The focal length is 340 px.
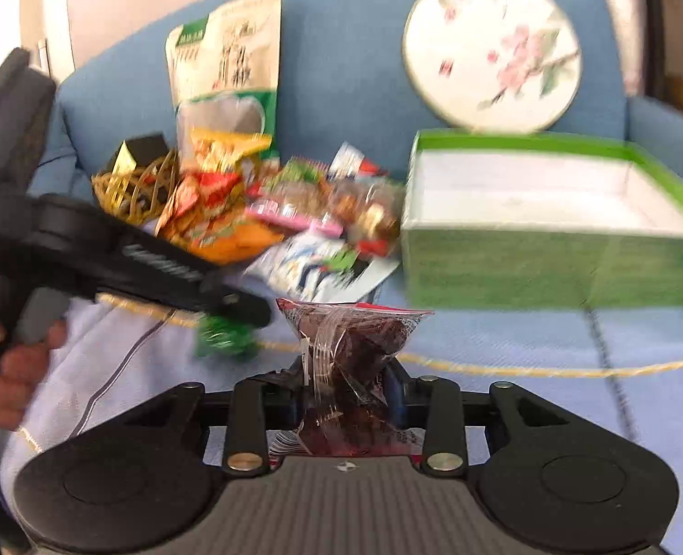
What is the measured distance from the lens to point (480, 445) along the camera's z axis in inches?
5.14

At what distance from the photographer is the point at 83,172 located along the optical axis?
0.513 metres

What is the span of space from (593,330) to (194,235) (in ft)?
1.011

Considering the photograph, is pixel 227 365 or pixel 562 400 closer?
pixel 562 400

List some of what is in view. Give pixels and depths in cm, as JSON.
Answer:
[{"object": "open green box", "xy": [551, 266], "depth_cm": 18.4}]

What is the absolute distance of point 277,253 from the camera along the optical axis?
255 mm

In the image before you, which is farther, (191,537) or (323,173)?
(323,173)

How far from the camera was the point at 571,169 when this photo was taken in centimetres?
31.5

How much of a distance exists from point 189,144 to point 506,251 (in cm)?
37.8

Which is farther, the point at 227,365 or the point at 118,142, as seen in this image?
the point at 118,142

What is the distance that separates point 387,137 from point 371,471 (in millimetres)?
385

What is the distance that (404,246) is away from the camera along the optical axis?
0.205 meters

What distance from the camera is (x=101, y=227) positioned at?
0.088 metres

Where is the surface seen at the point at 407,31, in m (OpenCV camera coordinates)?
(0.072, -0.276, 0.303)

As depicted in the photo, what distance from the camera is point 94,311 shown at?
26.0 centimetres

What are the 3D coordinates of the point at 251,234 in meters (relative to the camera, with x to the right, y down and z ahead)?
(-0.070, -0.034, 0.257)

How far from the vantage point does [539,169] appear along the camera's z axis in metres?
0.329

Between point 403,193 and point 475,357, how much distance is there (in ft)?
0.456
